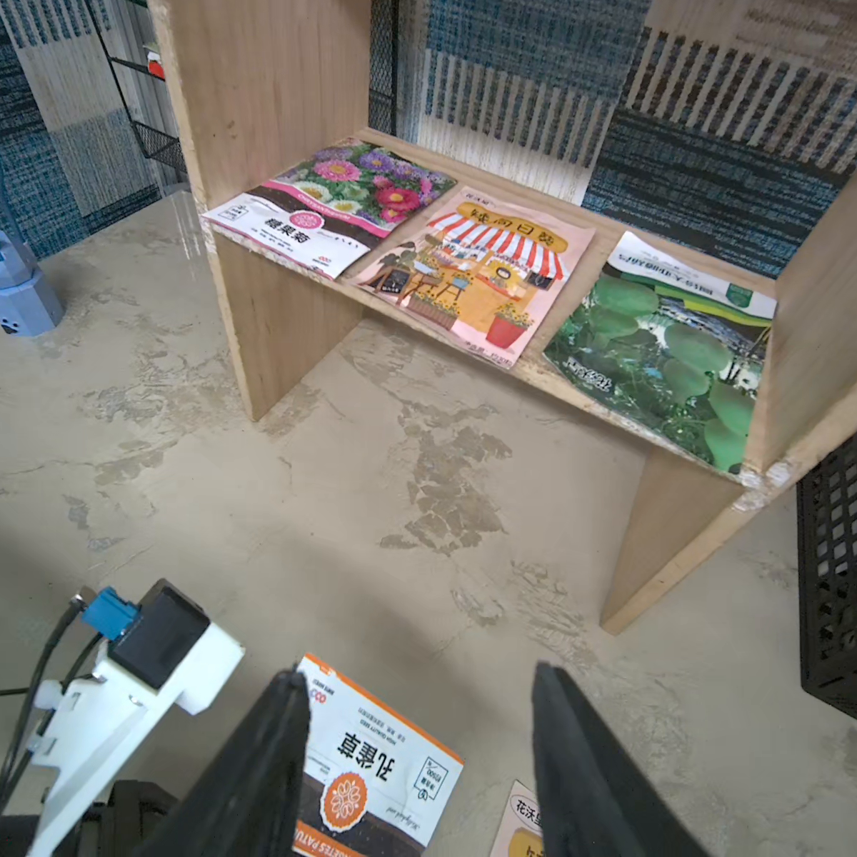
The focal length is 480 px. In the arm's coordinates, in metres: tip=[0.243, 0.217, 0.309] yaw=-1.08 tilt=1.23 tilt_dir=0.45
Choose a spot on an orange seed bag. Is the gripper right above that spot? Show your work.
Orange seed bag: pixel (373, 765)
Where the gripper would land: (376, 833)
Error right in the picture: about -0.004 m
Error up in the picture: about 0.025 m
Picture right, in the arm's axes = (cos(yaw), sin(yaw)) = (cos(-1.08), sin(-1.08)) = (0.471, -0.882)
Picture up, in the arm's axes = (-sin(yaw), cos(yaw)) = (0.882, 0.471)
Move = error right * picture right + error up * picture up = -0.004 * (0.471, -0.882) + 0.025 * (0.882, 0.471) = (0.020, 0.015) m
New position = tip + move = (0.243, 0.217) + (0.020, 0.015) = (0.263, 0.232) m
Length of the move = sqrt(0.020^2 + 0.015^2) = 0.025 m
Lined up (within 0.02 m)? 0.025 >= 0.02, so no
